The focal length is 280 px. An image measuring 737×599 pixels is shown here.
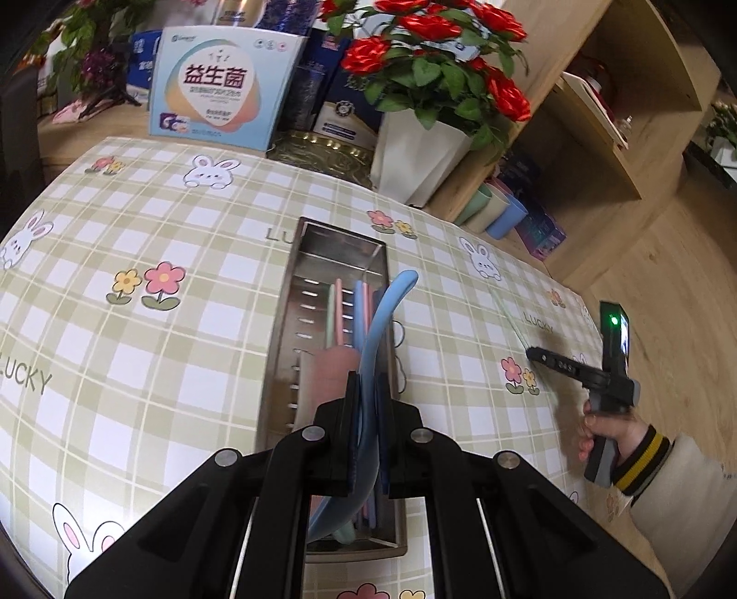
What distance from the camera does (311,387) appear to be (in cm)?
20.8

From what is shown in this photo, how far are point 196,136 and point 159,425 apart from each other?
1.670 feet

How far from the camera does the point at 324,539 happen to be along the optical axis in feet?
0.44

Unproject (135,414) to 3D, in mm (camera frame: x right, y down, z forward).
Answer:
(-164, 77, 140)

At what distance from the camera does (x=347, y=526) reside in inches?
5.71

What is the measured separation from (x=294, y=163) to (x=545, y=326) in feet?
1.78

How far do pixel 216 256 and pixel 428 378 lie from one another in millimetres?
241

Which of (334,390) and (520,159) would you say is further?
(520,159)

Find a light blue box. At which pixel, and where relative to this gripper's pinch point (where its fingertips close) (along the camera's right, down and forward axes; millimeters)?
(221, 88), offset (-250, -412, 202)

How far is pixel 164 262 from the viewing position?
21.8cm

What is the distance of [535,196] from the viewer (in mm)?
721

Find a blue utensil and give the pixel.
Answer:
(387, 309)

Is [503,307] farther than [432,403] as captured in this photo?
Yes

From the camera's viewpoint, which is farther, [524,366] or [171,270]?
[524,366]

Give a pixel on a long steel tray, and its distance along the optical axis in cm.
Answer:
(318, 249), 29.7 cm

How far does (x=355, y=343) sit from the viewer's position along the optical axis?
249 millimetres

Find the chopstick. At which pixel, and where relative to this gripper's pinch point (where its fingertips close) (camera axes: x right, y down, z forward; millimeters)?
(509,318), offset (220, -16, 267)

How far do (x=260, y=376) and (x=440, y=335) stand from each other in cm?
19.8

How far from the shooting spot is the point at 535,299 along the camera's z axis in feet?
1.59

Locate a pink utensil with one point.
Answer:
[330,369]

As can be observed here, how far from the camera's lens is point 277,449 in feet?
0.23

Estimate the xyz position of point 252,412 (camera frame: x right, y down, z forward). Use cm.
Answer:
(-8.3, 7.7, 18.4)
